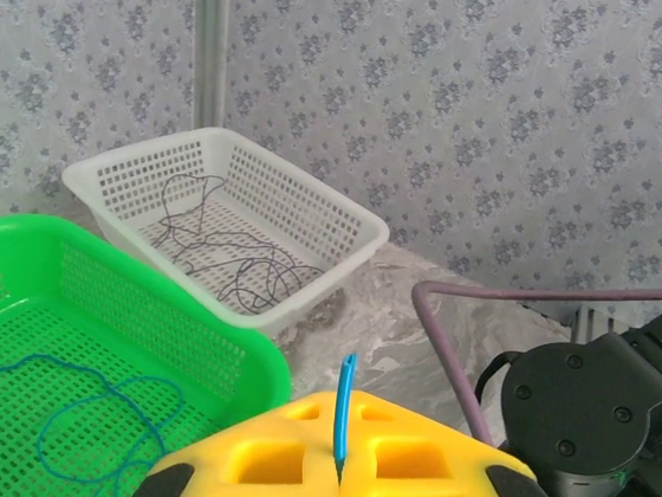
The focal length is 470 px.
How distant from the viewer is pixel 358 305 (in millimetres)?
625

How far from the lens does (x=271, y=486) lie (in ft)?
0.19

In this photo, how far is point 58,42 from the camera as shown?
578mm

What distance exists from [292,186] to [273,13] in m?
0.29

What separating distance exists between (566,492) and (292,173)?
1.749 feet

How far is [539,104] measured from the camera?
61.6 cm

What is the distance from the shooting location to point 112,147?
2.396 feet

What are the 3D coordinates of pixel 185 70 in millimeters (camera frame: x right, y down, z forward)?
(-253, -308, 796)

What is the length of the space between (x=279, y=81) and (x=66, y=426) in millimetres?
596

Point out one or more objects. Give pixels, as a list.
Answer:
- blue cable [343,414]

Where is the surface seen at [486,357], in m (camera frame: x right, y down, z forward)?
(0.199, 0.140, 0.593)

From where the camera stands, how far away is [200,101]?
850 mm

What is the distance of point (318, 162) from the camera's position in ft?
2.72

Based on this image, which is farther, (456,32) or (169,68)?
(169,68)

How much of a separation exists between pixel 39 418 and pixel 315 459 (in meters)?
0.46

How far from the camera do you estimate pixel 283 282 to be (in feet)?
2.03

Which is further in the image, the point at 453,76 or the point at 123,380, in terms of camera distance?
the point at 453,76

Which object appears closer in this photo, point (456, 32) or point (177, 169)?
point (456, 32)
